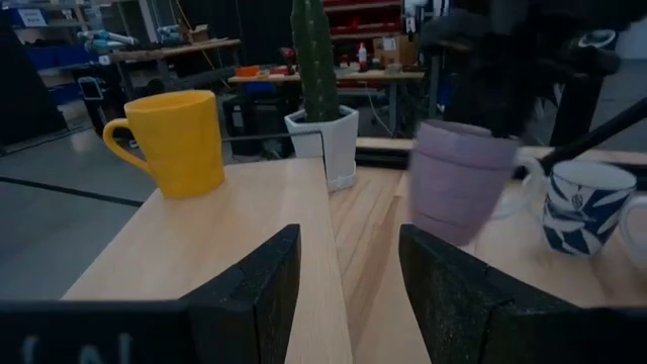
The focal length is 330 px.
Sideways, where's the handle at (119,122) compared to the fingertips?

21.5cm to the left

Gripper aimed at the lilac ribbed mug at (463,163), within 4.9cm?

No

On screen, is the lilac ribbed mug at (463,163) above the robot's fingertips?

Yes

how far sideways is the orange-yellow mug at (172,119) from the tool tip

15.3cm to the left

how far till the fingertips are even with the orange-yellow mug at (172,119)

Roughly 20.8cm

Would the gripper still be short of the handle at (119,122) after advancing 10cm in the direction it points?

Yes

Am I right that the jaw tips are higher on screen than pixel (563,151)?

No

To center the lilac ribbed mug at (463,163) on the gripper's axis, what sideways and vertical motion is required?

10.7cm to the right, then 2.2cm down

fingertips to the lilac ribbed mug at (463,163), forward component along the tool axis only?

Roughly 17.2cm

